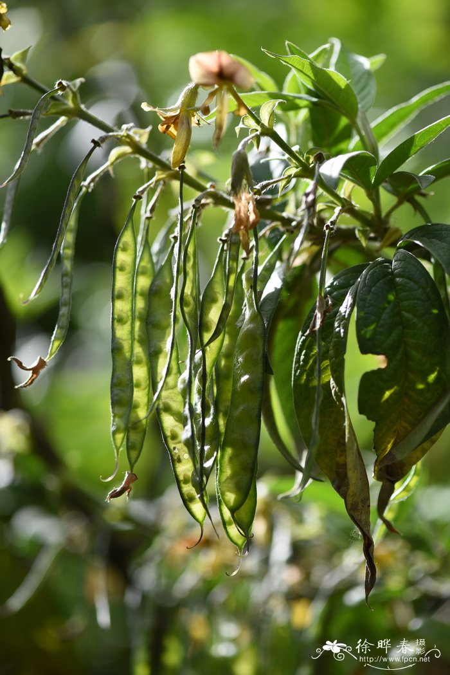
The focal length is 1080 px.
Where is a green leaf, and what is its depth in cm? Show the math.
Pixel: (333, 408)
Edges: (336, 275), (366, 594)
Size in pixels = √((366 − 336)² + (594 − 275)²) = 320 px
Actual size ≈ 9.6 cm
Depth = focal length × actual size ÷ size in pixels = 1080 × 9.6 ÷ 320 = 32.4 cm
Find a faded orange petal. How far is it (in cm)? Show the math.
Pixel: (218, 69)
Edges: (189, 63), (252, 78)
Size in pixels = √((252 − 189)² + (78 − 63)²) = 65 px
Actual size ≈ 1.8 cm
Depth = focal length × actual size ÷ size in pixels = 1080 × 1.8 ÷ 65 = 29.9 cm
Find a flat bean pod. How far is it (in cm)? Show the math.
Pixel: (171, 379)
Edges: (179, 220), (201, 527)
Size in pixels = √((201 − 179)² + (527 − 220)²) = 308 px
Actual size ≈ 9.5 cm
Depth = focal length × actual size ÷ size in pixels = 1080 × 9.5 ÷ 308 = 33.3 cm
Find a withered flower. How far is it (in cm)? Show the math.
Pixel: (243, 197)
Edges: (240, 148), (247, 253)
Size in pixels = √((247 − 240)² + (253 − 148)²) = 105 px
Actual size ≈ 3.1 cm
Depth = focal length × actual size ÷ size in pixels = 1080 × 3.1 ÷ 105 = 31.9 cm
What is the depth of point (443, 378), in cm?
31.8
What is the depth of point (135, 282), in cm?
35.4
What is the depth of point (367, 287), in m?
0.33
